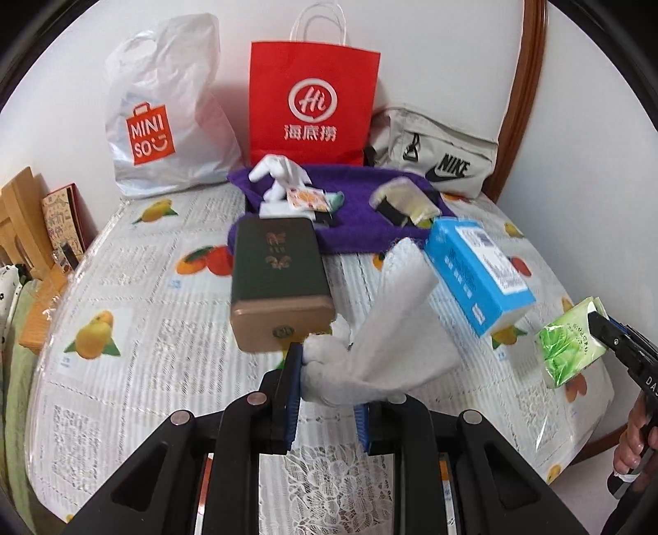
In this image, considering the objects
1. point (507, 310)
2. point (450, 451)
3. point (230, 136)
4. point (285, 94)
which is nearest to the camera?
point (450, 451)

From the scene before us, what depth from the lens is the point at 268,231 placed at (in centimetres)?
23.3

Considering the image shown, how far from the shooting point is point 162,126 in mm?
268

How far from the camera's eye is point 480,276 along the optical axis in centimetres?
24.4

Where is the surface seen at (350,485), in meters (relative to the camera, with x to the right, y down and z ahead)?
(0.019, 0.152, 0.148)

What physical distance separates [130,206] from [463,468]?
539 mm

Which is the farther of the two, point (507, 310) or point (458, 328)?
point (458, 328)

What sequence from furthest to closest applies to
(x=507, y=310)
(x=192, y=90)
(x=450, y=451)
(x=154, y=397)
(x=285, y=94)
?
1. (x=285, y=94)
2. (x=192, y=90)
3. (x=507, y=310)
4. (x=154, y=397)
5. (x=450, y=451)

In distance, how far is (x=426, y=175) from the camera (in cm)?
48.0

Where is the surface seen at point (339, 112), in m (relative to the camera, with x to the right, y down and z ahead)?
(0.027, -0.316, 0.383)

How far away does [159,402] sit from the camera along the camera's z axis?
16.6 cm

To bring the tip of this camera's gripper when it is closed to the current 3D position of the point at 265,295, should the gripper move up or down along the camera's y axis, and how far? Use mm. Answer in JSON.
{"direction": "up", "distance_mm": 28}

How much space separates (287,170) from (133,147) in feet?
0.904

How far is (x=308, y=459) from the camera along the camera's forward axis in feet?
0.524

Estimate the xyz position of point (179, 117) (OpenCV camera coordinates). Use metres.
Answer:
(-0.217, -0.253, 0.269)

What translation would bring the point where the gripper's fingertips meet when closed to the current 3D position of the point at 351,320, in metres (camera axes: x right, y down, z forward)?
(0.027, 0.001, 0.124)

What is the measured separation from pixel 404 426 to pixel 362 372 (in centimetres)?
2.2

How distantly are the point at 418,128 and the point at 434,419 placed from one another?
53.4cm

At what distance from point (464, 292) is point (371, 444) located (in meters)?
0.263

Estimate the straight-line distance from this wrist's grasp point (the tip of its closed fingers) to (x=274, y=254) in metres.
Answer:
0.112

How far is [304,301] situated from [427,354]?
0.123m

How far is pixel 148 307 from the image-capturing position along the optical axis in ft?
0.743

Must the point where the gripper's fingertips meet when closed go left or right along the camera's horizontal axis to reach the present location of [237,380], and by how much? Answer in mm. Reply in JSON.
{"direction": "left", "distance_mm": 74}

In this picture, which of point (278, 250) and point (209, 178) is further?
point (209, 178)

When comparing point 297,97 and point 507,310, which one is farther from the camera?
point 297,97

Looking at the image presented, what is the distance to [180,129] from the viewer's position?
0.284 m

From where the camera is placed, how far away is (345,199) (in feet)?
1.348
